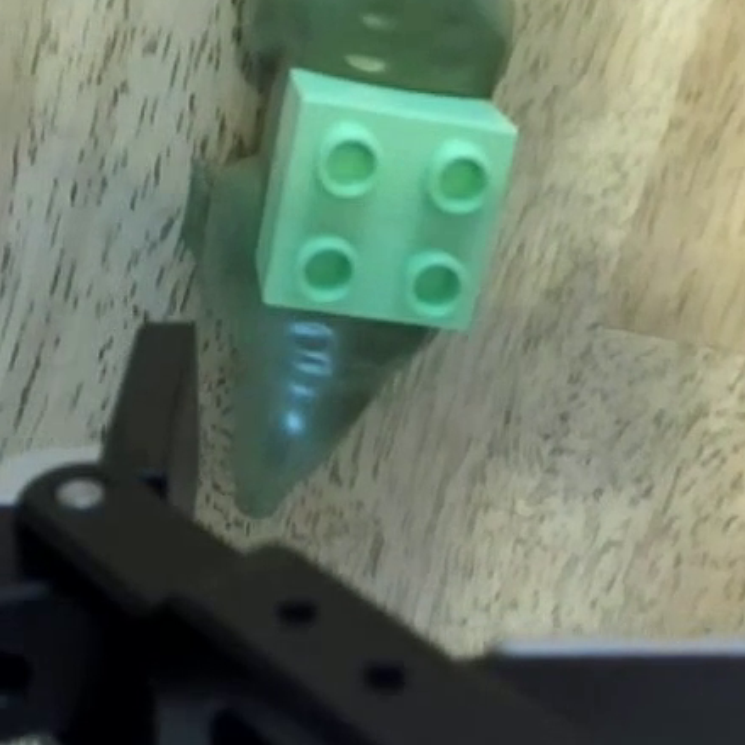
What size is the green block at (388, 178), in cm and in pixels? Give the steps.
True size: about 3.3 cm
Endpoints: (366, 317), (402, 91)
Apparent size = sqrt((402 - 366)^2 + (317 - 91)^2) = 229 px
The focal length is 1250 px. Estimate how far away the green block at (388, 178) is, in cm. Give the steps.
Distance = focal length * true size / apparent size = 1250 * 3.3 / 229 = 18.0 cm
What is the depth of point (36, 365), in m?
0.256
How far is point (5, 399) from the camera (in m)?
0.257
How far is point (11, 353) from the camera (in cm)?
25.4
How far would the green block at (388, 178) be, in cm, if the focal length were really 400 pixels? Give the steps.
Distance = focal length * true size / apparent size = 400 * 3.3 / 229 = 5.8 cm
